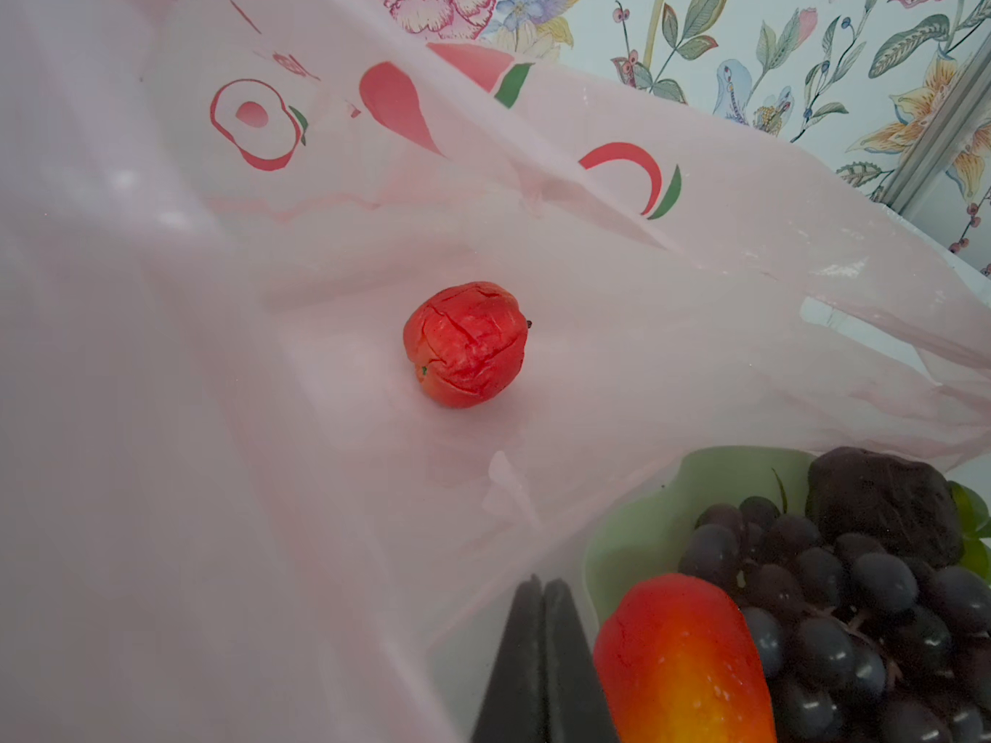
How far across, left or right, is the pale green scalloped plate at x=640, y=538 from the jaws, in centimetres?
4.2 cm right, more or less.
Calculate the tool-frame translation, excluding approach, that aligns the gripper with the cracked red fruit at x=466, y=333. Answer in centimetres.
Shift 4.0 cm left and 3.1 cm down.
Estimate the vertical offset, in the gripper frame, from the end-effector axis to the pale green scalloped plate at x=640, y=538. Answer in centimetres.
Shift 7.3 cm down.
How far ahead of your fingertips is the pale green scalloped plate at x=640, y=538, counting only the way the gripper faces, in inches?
Around 3.3 in to go.
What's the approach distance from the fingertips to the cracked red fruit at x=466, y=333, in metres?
About 0.178 m.
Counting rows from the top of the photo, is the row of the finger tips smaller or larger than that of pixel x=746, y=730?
The row number is smaller for the finger tips.
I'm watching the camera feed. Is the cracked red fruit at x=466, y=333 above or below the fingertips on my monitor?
The cracked red fruit at x=466, y=333 appears above the fingertips in the image.
